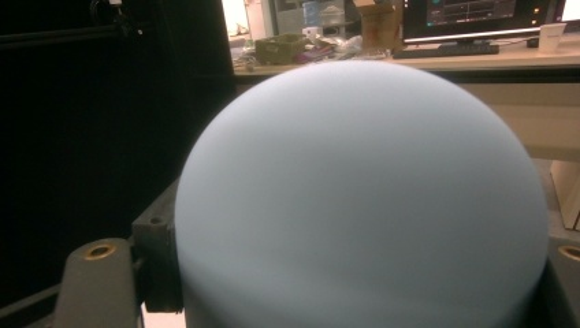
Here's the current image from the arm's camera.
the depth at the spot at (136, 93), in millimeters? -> 1224
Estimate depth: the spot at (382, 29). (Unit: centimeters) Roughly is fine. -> 154
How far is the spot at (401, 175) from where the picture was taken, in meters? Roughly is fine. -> 0.06
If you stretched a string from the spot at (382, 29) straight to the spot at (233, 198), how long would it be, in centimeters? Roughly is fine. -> 171
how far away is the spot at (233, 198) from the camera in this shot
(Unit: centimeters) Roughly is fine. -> 7
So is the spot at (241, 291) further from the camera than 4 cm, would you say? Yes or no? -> Yes.
